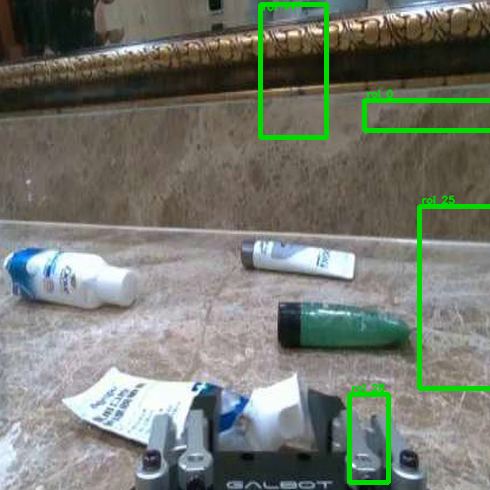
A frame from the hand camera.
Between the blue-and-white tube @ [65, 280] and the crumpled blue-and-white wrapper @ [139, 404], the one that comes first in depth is the crumpled blue-and-white wrapper.
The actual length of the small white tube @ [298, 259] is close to 11.5 centimetres.
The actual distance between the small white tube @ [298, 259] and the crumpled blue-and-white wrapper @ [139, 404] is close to 19.3 centimetres.
